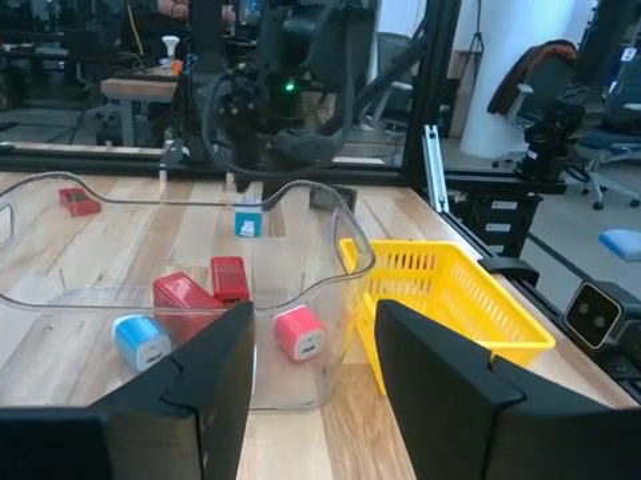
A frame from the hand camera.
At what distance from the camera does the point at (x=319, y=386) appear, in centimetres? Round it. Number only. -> 29
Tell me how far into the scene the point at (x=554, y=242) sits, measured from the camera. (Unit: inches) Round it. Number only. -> 123
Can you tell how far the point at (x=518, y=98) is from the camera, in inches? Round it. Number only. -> 150
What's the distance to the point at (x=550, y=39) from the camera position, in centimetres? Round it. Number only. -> 376
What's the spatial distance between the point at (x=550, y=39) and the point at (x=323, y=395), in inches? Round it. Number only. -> 170
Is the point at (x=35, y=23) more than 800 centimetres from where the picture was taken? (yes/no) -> no
